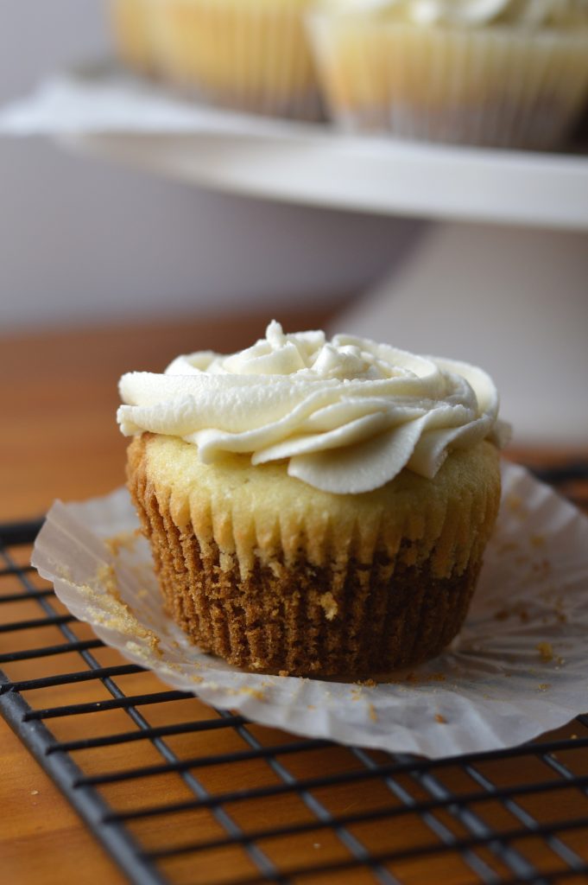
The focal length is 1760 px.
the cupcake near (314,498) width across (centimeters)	6.7
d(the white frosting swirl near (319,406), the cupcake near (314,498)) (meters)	0.016
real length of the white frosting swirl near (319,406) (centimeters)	6.8
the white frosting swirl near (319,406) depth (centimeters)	31.4
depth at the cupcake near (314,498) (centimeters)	31.3
